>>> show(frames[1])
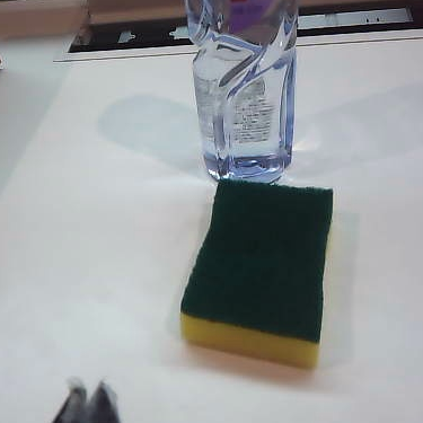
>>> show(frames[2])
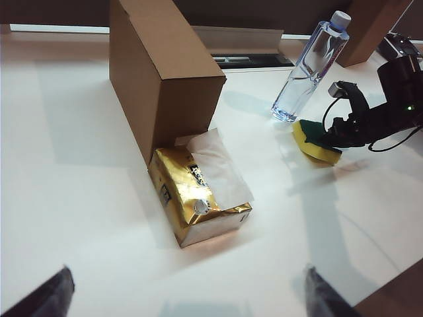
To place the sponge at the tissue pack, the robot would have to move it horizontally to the left in the image.
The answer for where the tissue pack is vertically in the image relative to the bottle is down.
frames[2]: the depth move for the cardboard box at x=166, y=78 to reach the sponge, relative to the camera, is farther
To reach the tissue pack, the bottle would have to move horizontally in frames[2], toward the left.
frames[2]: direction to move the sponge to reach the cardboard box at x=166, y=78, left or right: left
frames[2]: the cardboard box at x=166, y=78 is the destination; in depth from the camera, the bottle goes closer
